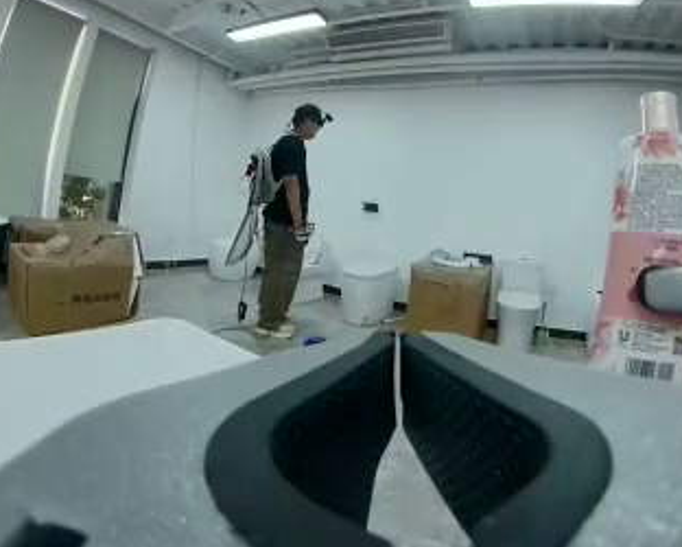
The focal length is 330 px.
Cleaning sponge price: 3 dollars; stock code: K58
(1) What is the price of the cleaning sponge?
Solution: The cleaning sponge costs 3 dollars.
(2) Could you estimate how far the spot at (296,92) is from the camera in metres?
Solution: 4.1 meters.
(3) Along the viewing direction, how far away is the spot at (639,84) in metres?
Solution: 2.1 meters.
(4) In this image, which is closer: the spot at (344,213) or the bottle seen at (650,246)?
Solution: The bottle seen at (650,246).
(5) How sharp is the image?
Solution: It is a bit soft and low in detail, so small print is hard to read.
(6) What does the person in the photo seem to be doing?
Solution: They are standing and looking down while wearing a backpack and holding something in front of them, perhaps to run some equipment.
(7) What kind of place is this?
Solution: It is a white-walled indoor room with several toilets and cardboard boxes on a grey floor.
